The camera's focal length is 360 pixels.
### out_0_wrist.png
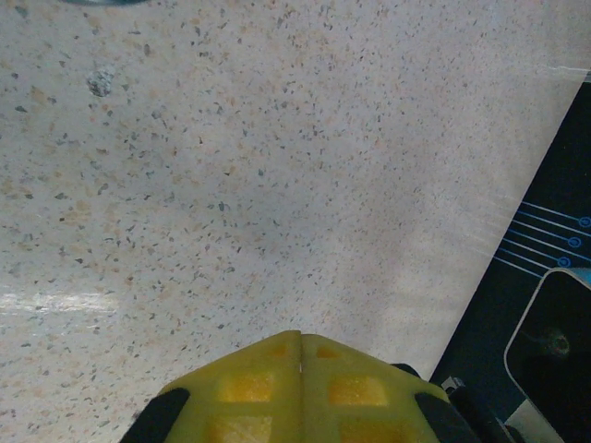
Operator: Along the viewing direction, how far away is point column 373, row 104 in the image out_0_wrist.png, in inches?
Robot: 8.8 in
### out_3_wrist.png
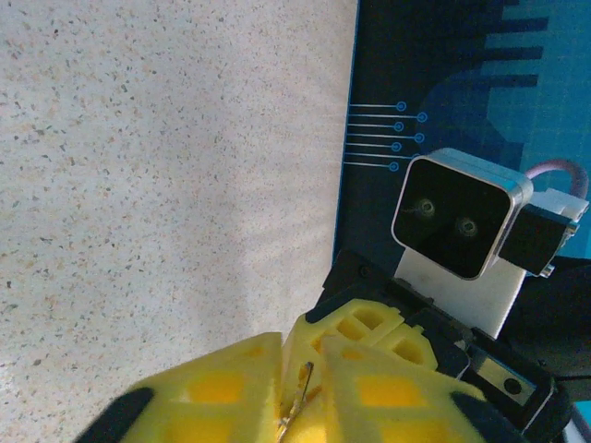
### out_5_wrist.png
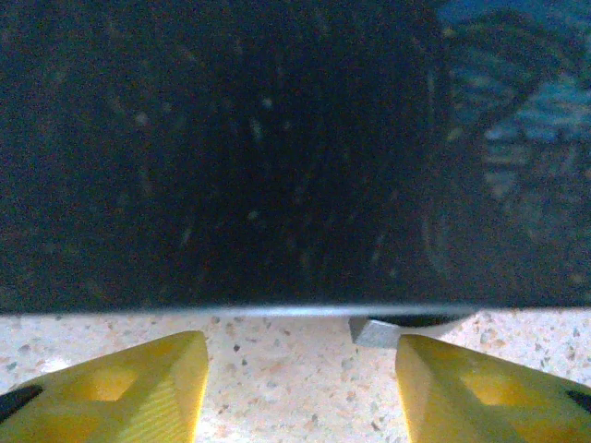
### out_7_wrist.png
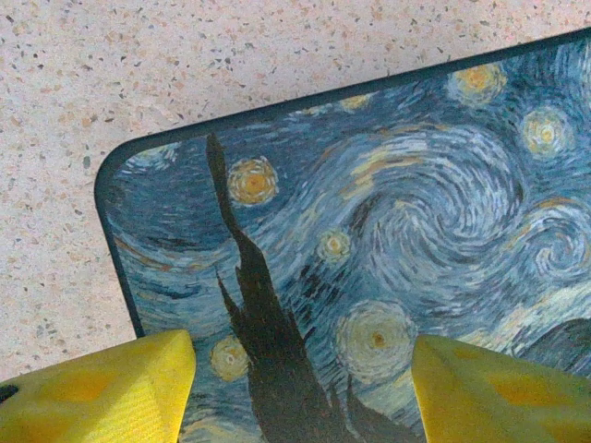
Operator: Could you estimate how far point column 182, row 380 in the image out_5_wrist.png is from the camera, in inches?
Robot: 3.0 in
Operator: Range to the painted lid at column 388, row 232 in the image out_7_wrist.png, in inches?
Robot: 3.9 in
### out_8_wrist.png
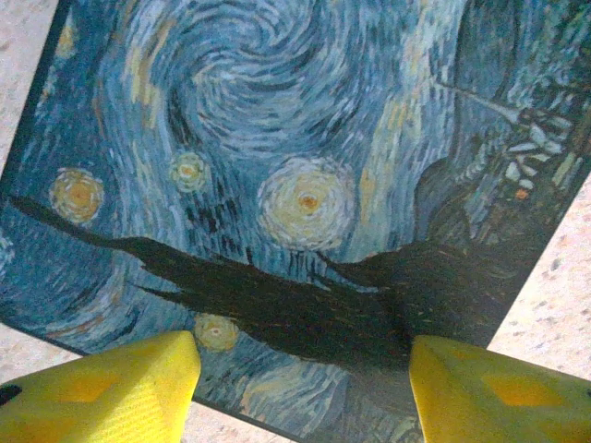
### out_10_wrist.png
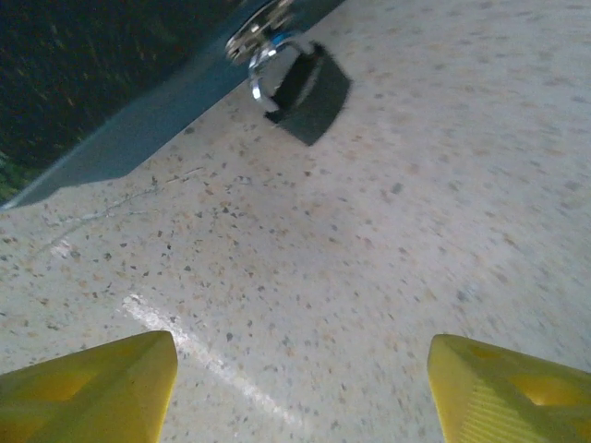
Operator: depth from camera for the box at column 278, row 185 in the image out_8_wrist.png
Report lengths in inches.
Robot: 3.5 in
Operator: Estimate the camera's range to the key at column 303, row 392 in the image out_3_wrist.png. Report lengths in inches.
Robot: 4.1 in
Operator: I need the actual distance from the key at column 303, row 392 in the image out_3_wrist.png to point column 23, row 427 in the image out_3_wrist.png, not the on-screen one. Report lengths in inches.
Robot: 7.1 in
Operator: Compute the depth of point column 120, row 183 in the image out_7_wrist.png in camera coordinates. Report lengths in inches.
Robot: 3.6 in
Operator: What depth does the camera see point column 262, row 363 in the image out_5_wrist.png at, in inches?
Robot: 4.5 in
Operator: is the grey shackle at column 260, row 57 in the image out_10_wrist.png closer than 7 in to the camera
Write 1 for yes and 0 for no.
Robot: 1
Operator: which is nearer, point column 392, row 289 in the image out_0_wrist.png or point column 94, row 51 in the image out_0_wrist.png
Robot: Point column 94, row 51 in the image out_0_wrist.png
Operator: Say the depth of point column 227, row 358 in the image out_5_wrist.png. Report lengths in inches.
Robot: 4.4 in
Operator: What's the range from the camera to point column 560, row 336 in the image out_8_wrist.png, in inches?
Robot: 6.8 in
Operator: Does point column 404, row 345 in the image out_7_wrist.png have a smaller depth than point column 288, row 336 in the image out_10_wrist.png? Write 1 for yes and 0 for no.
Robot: 1
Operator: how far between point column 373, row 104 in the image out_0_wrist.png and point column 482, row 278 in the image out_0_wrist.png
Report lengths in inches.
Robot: 21.6 in
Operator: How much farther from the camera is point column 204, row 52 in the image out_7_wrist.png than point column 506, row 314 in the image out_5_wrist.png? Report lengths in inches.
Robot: 1.7 in
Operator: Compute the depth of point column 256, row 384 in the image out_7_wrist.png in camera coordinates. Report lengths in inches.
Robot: 3.8 in
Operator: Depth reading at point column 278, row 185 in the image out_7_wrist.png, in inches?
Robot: 3.8 in
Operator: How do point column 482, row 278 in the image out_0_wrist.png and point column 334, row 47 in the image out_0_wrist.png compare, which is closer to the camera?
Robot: Point column 334, row 47 in the image out_0_wrist.png
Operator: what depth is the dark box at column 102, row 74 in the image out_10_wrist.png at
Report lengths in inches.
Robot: 3.1 in
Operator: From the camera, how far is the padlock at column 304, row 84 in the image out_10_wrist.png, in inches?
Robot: 4.9 in
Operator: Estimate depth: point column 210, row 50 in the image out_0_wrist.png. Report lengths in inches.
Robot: 5.5 in
